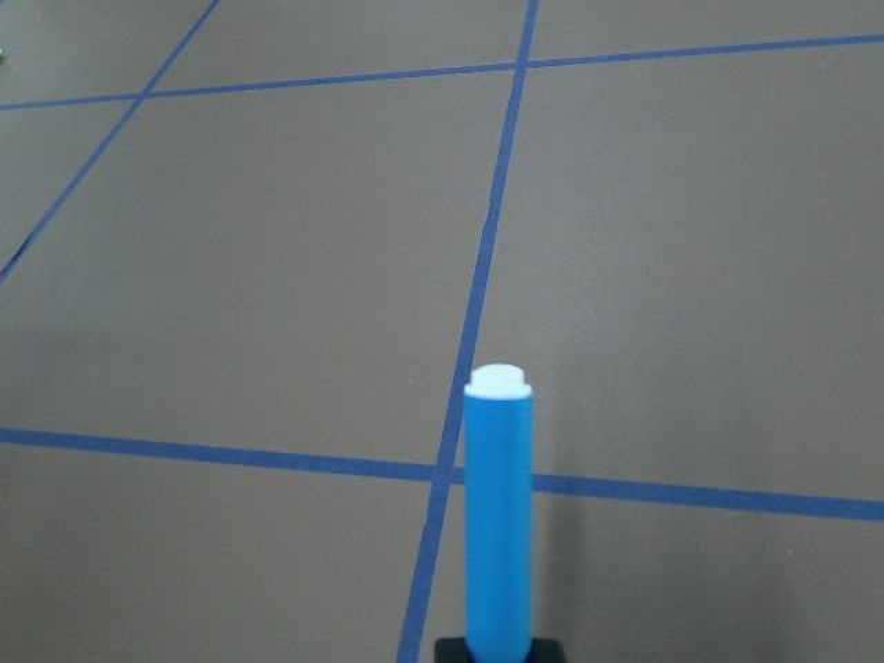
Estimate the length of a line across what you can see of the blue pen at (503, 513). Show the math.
True size ≈ 1.5 cm
Opposite edges: (466, 513), (529, 513)
Apparent size = 529 − 466 = 63 px
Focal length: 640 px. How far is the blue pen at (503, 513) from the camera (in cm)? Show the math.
Distance from the camera = focal length × true size / apparent size = 640 × 1.5 / 63 = 15.2 cm
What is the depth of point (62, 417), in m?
0.422
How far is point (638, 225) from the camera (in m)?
0.434
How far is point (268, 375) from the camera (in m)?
0.414
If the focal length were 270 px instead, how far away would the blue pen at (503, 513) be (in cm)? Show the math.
Distance from the camera = focal length × true size / apparent size = 270 × 1.5 / 63 = 6.4 cm
